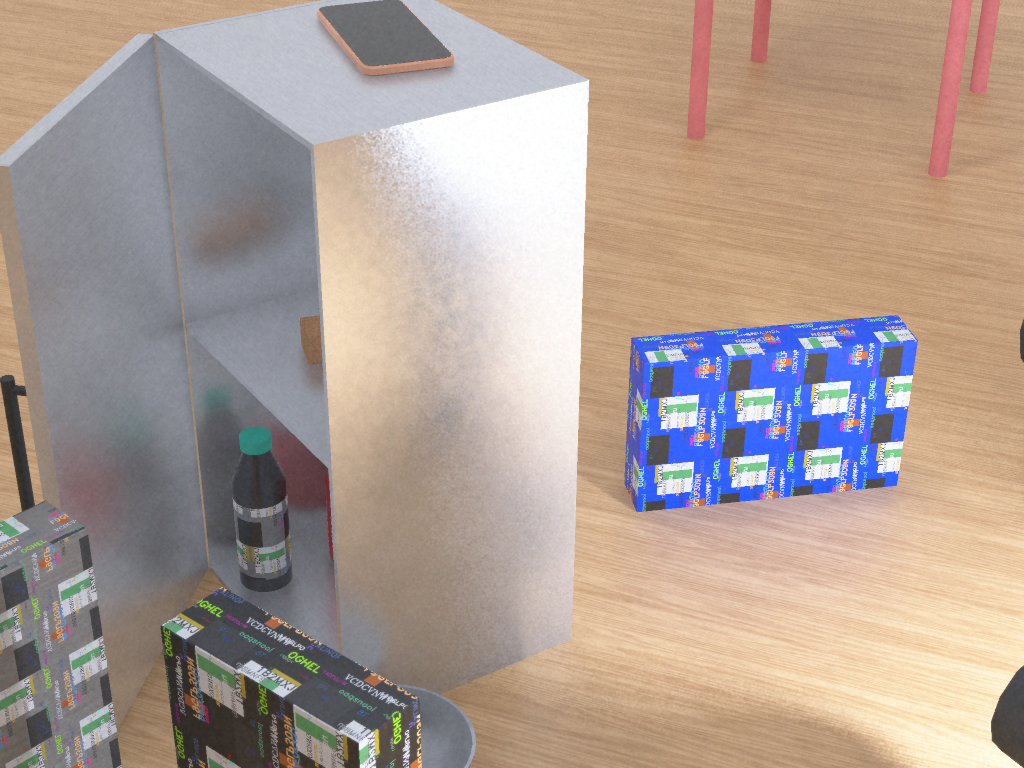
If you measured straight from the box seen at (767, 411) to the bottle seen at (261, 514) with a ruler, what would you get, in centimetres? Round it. 53
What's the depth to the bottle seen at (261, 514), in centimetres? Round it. 164
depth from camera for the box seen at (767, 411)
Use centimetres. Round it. 178
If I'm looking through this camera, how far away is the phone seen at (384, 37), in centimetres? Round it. 141
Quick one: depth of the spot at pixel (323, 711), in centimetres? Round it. 110
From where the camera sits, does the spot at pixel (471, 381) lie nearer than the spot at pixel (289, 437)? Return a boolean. True
